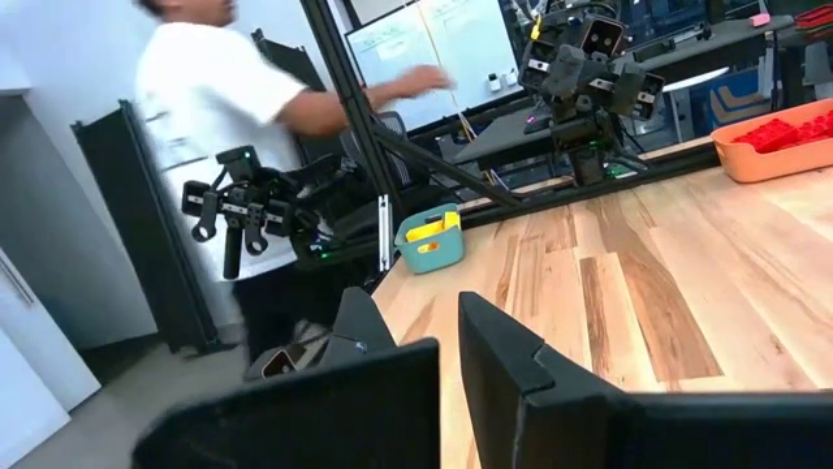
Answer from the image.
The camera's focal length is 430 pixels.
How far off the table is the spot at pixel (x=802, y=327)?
Roughly 0 millimeters.

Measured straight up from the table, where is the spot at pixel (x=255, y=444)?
Roughly 213 millimeters.

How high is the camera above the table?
Roughly 240 millimeters.

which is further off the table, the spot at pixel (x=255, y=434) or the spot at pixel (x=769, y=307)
The spot at pixel (x=255, y=434).

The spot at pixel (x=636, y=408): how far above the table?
Roughly 209 millimeters.

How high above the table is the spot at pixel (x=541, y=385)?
Roughly 194 millimeters.

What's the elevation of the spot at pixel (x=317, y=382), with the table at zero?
Roughly 216 millimeters.

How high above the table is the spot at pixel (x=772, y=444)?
Roughly 201 millimeters.

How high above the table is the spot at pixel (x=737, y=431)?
Roughly 204 millimeters.

